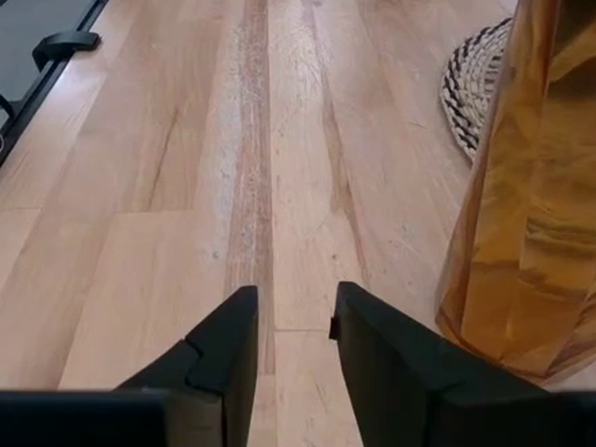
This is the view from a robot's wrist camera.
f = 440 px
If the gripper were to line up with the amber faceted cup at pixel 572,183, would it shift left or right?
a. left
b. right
b
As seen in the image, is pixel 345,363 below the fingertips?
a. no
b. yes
b
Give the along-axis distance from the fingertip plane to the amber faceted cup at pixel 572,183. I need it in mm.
20 millimeters
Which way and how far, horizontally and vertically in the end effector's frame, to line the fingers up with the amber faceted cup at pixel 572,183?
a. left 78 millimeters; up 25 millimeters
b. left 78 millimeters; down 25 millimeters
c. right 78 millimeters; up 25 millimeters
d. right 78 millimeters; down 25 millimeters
c
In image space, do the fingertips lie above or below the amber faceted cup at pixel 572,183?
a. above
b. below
b
